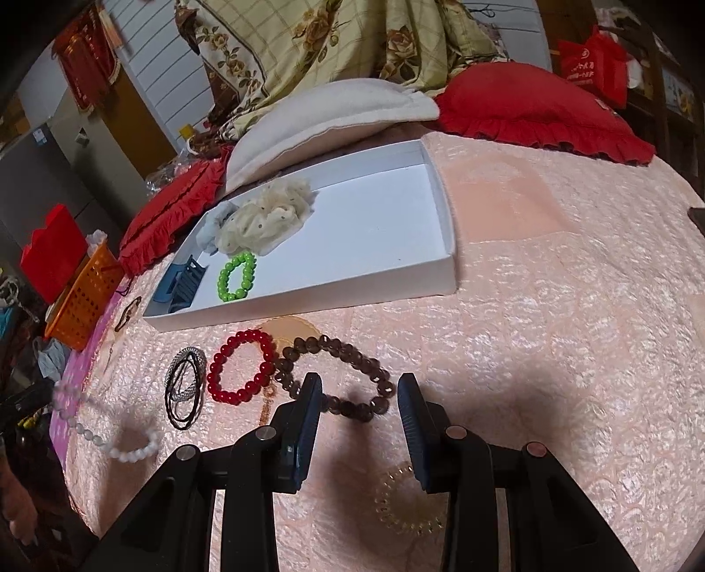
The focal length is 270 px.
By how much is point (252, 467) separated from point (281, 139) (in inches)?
17.59

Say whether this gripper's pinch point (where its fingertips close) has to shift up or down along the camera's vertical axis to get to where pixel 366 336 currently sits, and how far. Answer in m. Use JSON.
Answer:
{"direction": "up", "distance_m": 0.021}

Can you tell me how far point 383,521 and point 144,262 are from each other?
54.3 centimetres

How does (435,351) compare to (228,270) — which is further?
(228,270)

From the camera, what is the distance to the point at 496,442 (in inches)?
4.34

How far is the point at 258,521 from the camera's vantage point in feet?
0.147

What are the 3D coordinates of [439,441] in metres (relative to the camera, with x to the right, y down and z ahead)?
(0.026, 0.040, 0.075)

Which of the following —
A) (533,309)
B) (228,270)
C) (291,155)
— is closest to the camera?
(533,309)

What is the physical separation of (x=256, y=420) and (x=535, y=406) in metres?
0.170

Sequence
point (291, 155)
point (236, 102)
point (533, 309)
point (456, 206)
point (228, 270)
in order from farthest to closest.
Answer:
point (236, 102) > point (291, 155) > point (228, 270) > point (456, 206) > point (533, 309)

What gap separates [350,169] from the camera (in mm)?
304

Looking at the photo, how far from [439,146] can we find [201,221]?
0.362 meters

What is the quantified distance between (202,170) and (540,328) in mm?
576

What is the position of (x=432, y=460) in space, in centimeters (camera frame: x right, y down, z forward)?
(2.3, 4.4, 7.0)

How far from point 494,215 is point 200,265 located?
1.171 feet

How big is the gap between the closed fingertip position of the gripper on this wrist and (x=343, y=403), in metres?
0.029

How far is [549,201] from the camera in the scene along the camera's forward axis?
0.185 m

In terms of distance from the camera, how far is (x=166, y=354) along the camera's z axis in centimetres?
24.4

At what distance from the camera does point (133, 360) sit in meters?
0.269

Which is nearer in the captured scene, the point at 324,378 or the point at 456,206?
the point at 324,378

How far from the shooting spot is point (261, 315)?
212mm

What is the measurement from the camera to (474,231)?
0.639 feet

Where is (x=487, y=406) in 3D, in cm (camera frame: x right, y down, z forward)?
(6.9, 4.9, 12.3)

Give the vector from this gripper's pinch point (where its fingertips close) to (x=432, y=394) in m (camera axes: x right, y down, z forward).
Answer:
(0.041, 0.008, 0.009)

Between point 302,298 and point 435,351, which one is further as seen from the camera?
point 302,298

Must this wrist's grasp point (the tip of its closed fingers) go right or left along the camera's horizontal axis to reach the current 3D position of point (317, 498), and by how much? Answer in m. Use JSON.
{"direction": "left", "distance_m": 0.022}

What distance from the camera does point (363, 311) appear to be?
18.7 cm
